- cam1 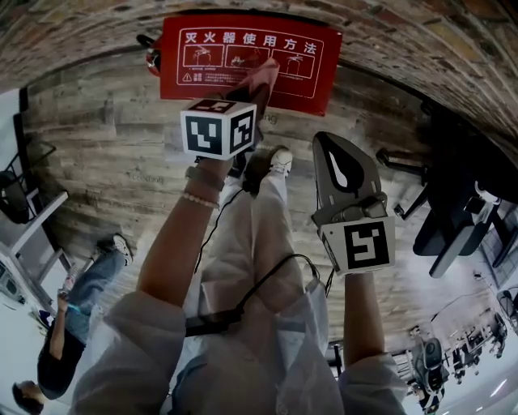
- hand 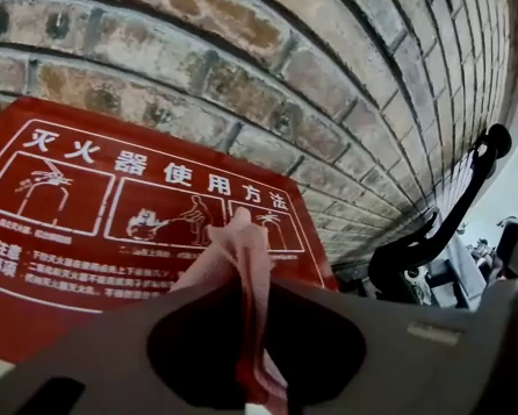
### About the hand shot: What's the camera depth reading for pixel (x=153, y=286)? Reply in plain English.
Seen from the camera, pixel (x=153, y=286) lies at a depth of 3.3 in.

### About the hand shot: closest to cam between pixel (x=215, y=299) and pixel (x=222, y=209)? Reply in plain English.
Weighing pixel (x=215, y=299) against pixel (x=222, y=209) for camera distance, the nearer is pixel (x=215, y=299).

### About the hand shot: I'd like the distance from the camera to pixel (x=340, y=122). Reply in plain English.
Along the camera's viewing axis, pixel (x=340, y=122) is 9.0 in out.

